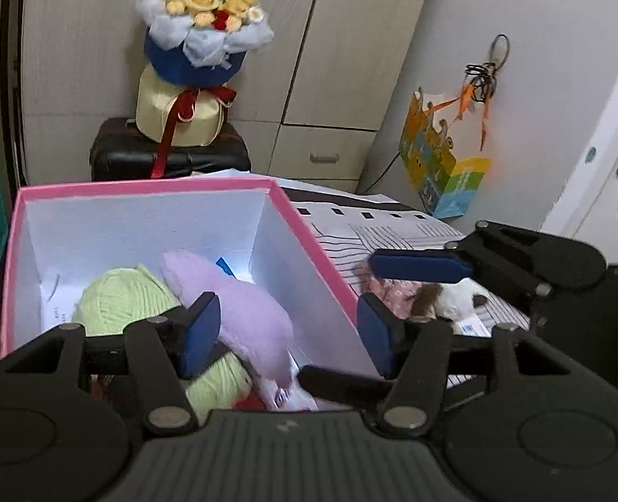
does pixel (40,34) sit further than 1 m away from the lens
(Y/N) N.
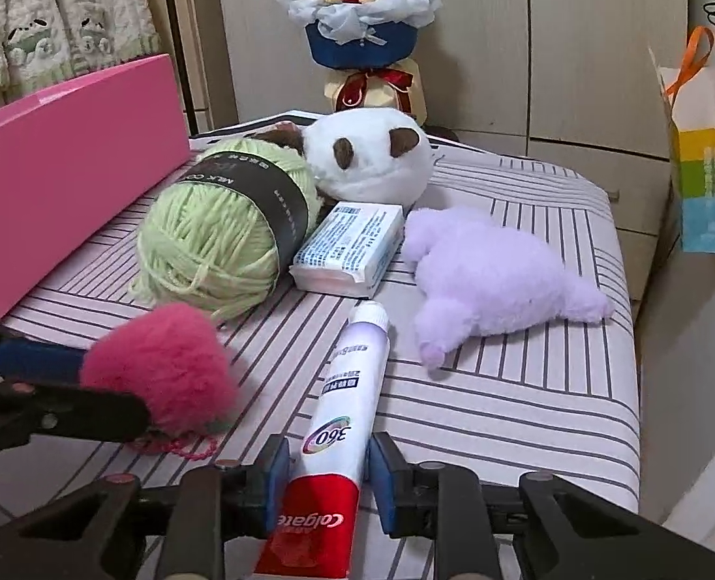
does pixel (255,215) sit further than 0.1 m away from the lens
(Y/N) Y.
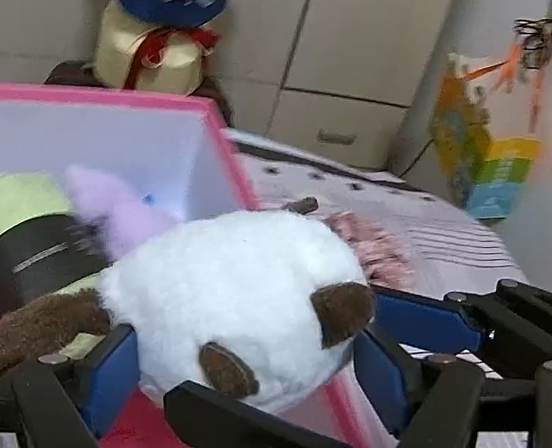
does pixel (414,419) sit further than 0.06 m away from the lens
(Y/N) Y.
